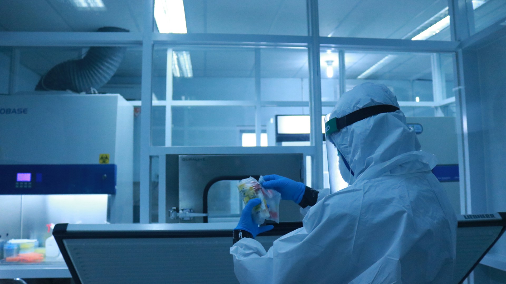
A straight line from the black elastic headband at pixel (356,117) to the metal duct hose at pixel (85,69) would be 1.89m long.
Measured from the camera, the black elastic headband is 1.29m away.
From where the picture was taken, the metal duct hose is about 2.51m away.
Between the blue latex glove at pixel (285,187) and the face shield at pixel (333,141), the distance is 0.25m.
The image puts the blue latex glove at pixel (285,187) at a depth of 1.47m.
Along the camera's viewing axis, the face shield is 1.41m out.
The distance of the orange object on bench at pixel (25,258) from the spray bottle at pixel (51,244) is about 0.18m.
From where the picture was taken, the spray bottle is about 2.43m away.
